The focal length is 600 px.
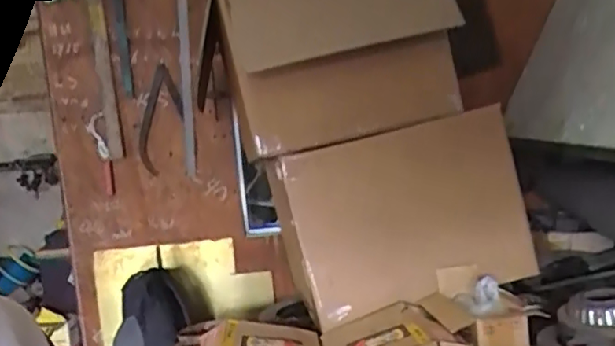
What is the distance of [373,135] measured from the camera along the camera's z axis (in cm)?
134.1

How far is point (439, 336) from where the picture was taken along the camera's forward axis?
3.608ft

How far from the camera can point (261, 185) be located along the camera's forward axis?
2.576 metres

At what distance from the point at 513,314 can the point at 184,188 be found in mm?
1108

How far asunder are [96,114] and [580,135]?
132.6 cm

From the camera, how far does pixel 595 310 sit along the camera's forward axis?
1.089 metres

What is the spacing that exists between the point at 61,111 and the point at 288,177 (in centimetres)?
87.1

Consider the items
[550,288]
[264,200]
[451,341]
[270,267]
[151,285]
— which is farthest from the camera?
[264,200]

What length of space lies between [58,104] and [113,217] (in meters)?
0.388

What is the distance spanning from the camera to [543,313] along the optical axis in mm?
1165

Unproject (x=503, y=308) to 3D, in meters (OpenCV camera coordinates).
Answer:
(0.388, 0.268, 1.185)

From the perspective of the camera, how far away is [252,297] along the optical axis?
198.7 centimetres

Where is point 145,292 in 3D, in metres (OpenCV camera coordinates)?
(-0.447, 0.329, 1.657)

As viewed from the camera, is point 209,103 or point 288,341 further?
point 209,103

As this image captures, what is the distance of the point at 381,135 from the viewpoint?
1330 millimetres

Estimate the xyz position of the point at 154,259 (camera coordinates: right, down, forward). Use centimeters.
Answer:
(-49.0, 27.6, 192.0)

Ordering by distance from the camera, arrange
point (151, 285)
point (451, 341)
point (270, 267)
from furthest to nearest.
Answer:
point (270, 267) → point (151, 285) → point (451, 341)

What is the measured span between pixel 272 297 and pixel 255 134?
2.711ft

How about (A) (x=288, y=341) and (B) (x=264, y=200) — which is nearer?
(A) (x=288, y=341)

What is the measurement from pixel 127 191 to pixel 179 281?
34.9cm

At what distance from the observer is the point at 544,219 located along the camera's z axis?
182.9 centimetres

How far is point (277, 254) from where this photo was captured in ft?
6.115
